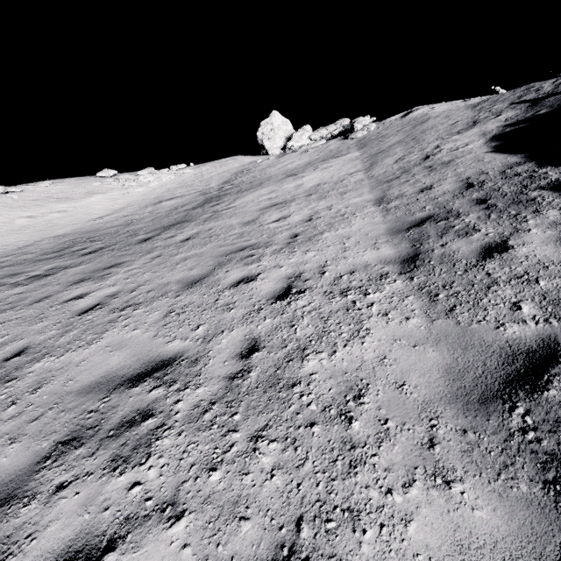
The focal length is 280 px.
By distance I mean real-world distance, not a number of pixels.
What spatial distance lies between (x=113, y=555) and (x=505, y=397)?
3201mm

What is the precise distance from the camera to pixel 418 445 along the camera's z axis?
2.19m

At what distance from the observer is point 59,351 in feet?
14.6

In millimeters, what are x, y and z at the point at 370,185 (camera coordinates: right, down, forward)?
(3163, -3348, 9875)

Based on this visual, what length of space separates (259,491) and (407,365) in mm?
1818

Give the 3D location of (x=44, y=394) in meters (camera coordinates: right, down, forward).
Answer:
(-3.03, 1.46, 3.60)

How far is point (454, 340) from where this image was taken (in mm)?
3049

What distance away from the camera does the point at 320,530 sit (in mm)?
1819

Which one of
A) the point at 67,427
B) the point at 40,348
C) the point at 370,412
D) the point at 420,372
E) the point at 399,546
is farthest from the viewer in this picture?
the point at 40,348

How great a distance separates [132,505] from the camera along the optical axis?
2170 millimetres

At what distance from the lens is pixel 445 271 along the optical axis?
166 inches

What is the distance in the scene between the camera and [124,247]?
10055 mm

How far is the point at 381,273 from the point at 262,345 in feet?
7.70

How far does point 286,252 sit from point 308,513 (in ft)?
15.8

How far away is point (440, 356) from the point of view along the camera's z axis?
2928 millimetres

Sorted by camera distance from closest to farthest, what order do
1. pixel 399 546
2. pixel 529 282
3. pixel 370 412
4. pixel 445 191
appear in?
pixel 399 546 < pixel 370 412 < pixel 529 282 < pixel 445 191

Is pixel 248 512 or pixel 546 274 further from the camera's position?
pixel 546 274

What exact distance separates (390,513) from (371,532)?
0.18m

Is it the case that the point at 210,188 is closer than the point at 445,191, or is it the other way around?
the point at 445,191

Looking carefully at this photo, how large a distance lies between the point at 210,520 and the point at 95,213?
20298 millimetres

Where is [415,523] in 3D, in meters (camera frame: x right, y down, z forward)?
(0.85, 1.53, 1.77)

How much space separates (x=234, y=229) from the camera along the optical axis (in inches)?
358

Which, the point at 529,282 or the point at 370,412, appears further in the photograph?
the point at 529,282
